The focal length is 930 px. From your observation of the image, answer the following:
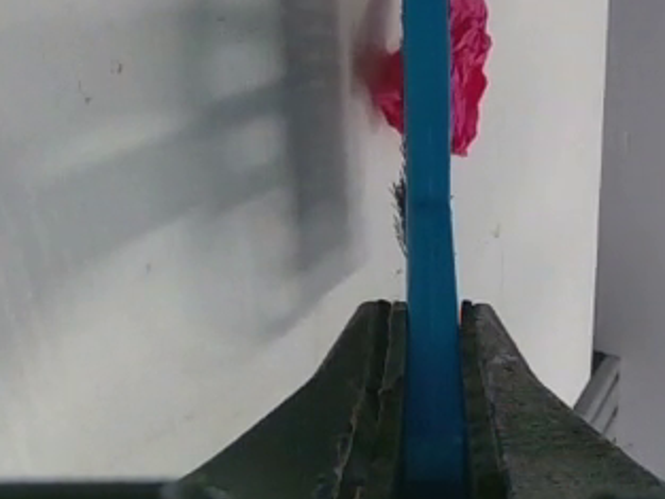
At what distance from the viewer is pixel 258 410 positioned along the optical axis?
243 millimetres

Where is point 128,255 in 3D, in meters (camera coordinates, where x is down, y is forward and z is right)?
(0.001, 0.192, -0.039)

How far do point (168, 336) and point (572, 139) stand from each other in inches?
10.77

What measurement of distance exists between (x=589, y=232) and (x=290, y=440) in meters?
0.410

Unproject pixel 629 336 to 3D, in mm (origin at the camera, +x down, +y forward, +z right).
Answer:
(58, 592, 201)

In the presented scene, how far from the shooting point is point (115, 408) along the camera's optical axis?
7.78 inches

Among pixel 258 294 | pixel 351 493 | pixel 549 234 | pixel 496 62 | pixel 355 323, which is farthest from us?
pixel 549 234

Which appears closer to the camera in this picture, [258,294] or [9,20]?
[9,20]

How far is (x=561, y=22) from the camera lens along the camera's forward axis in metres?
0.384

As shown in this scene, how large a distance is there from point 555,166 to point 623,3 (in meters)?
0.154

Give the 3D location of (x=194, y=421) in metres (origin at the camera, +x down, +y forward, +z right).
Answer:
(0.040, 0.220, -0.030)

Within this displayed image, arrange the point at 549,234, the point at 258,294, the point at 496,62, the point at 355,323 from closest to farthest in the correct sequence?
the point at 355,323 → the point at 258,294 → the point at 496,62 → the point at 549,234

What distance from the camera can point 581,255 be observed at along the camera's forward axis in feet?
1.529

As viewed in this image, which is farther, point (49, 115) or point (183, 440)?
point (183, 440)

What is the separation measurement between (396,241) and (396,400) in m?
0.185

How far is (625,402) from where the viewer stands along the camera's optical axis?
0.614 meters

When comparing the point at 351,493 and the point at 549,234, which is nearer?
the point at 351,493

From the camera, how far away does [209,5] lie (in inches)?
7.77

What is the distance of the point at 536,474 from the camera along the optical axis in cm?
8.0

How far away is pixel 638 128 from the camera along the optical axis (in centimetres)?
53.1

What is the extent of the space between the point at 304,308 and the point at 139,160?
7.9cm

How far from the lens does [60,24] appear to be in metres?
0.167

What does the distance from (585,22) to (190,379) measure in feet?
0.917
